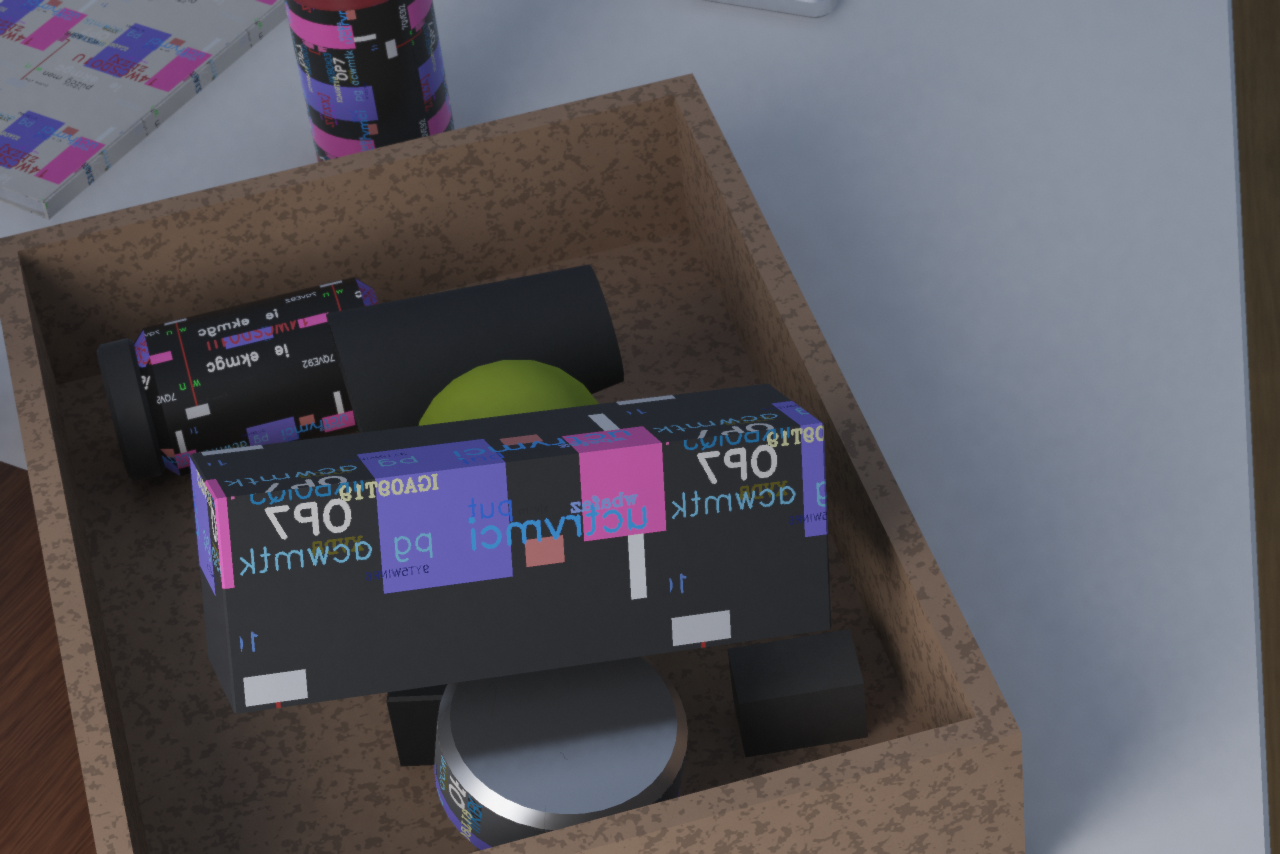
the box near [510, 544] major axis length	21cm.
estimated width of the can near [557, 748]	9cm.
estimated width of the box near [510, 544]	9cm.
